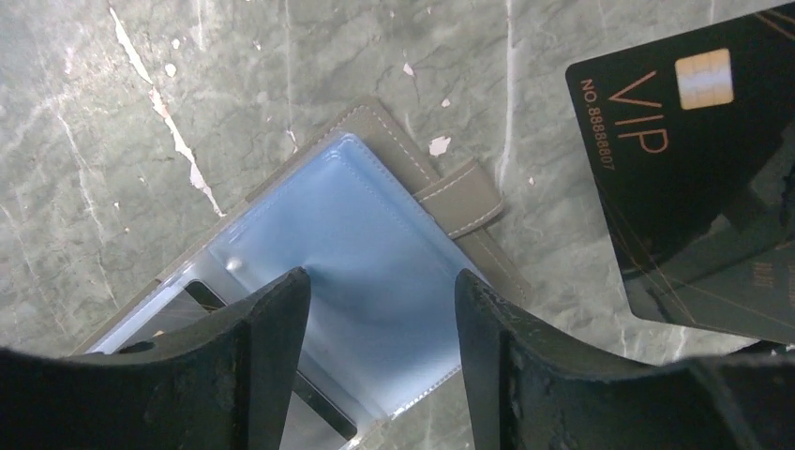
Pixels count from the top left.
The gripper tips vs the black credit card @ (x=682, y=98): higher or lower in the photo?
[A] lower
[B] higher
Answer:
[A]
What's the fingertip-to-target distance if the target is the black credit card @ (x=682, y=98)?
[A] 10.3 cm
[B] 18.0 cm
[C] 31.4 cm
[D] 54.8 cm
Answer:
[A]
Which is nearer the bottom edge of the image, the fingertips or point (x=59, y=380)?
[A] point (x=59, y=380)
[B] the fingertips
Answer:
[A]
